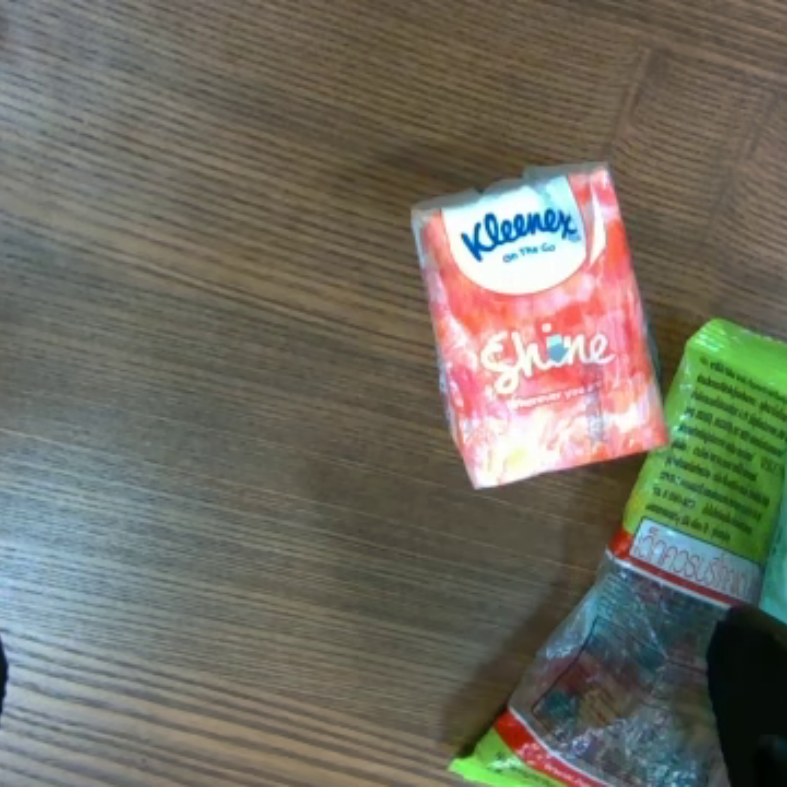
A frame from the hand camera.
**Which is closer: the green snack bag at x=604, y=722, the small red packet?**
The small red packet.

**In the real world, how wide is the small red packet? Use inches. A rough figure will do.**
About 2in.

